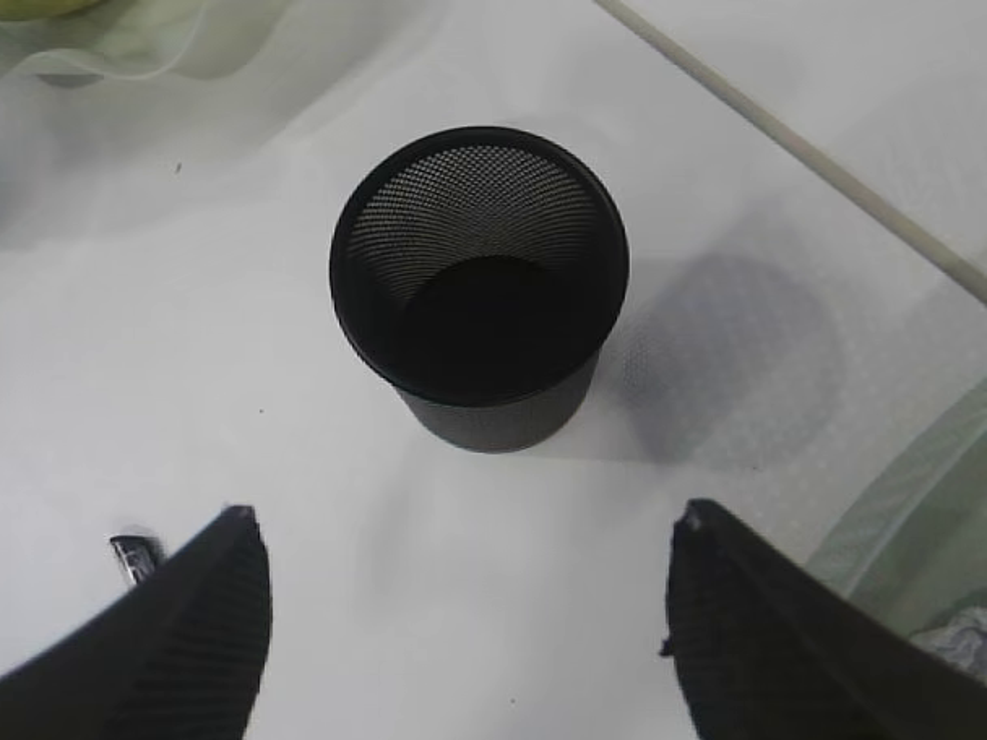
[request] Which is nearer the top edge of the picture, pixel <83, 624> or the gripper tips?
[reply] The gripper tips
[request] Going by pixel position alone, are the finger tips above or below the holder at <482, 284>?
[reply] Below
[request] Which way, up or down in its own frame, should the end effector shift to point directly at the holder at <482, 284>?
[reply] Down
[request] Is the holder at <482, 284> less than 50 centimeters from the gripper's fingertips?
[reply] Yes
